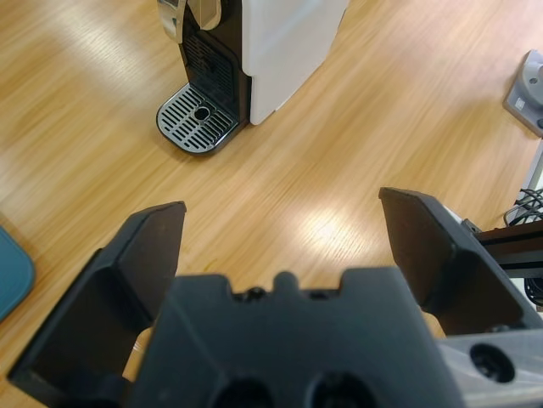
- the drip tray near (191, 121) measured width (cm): 8.6
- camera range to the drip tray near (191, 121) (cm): 30.9
